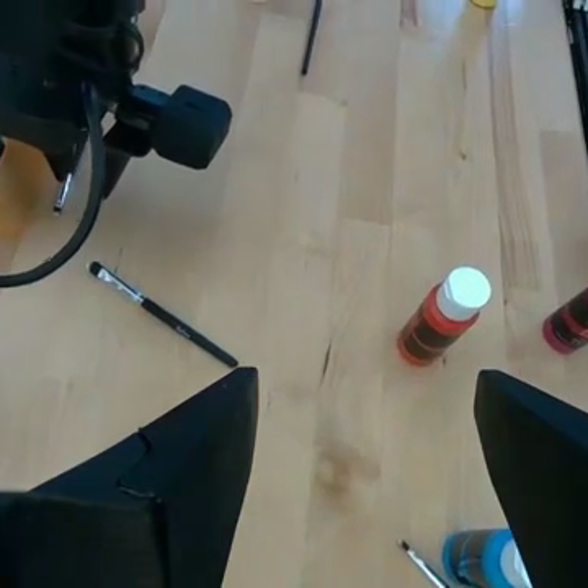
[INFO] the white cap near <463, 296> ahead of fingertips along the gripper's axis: 19 centimeters
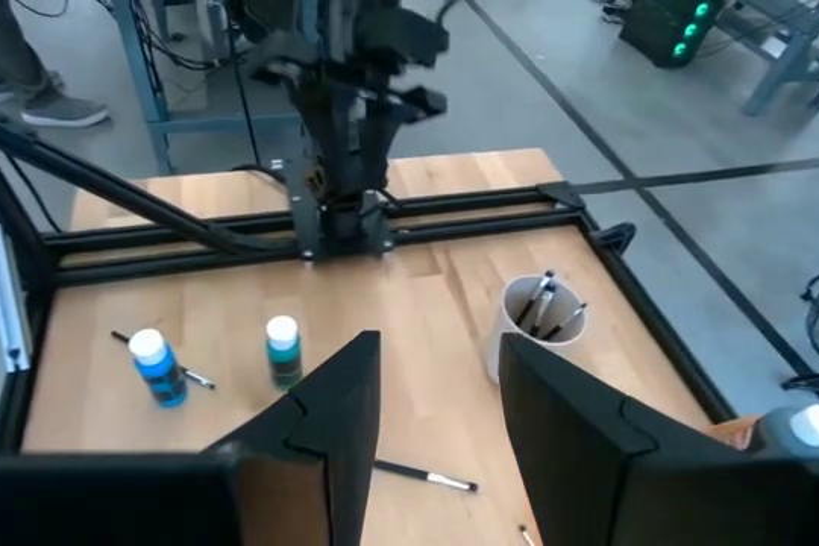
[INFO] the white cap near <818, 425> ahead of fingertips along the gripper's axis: 23 centimeters
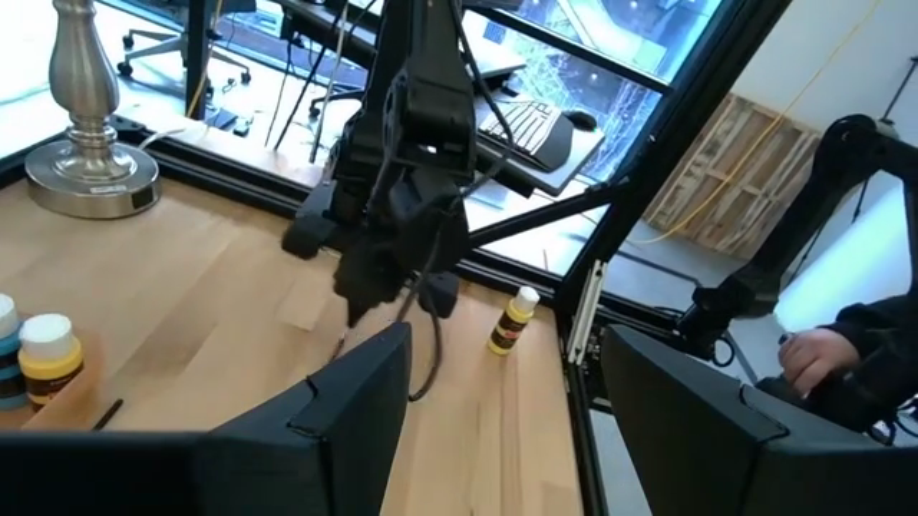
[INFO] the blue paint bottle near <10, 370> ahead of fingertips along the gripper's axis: 19 centimeters
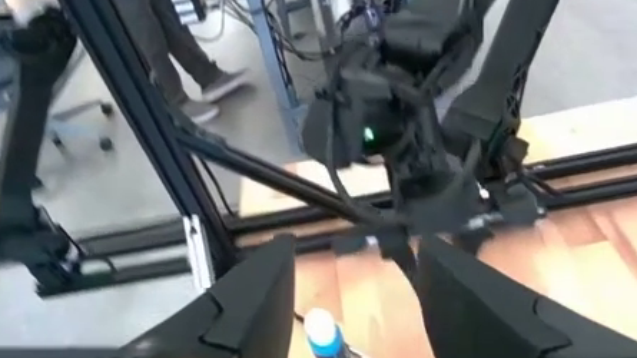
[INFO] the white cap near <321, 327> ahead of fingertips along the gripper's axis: 27 centimeters
